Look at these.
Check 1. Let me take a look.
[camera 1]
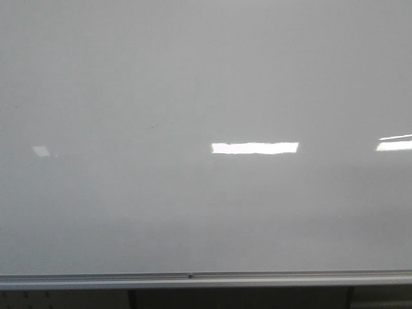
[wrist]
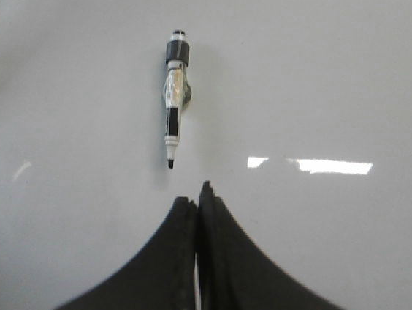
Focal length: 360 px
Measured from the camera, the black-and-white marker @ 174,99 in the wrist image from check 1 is 35.1 centimeters away.
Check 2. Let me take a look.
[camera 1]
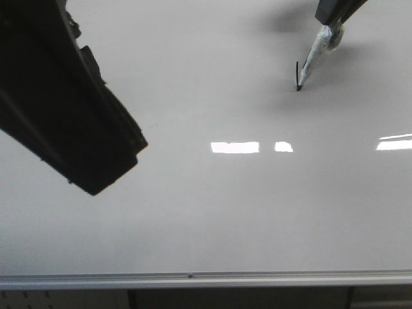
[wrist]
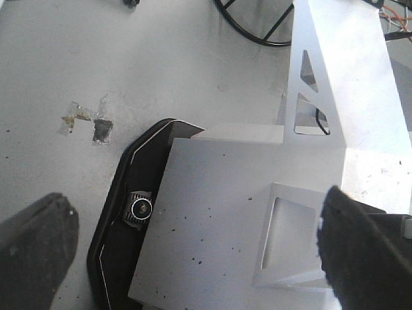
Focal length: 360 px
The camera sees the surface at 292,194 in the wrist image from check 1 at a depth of 36.2 centimeters.
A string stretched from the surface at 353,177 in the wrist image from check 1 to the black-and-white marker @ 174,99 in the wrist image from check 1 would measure 19.4 centimeters.
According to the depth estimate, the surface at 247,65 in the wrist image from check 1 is 38.1 centimeters from the camera.
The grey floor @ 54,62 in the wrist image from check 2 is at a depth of 93.3 centimeters.
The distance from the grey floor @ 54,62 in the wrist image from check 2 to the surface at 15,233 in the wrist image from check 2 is 96.5 centimeters.
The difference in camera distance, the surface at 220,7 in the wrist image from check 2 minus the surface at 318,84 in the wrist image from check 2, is 68.2 centimeters.
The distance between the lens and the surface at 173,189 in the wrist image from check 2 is 80.1 centimeters.
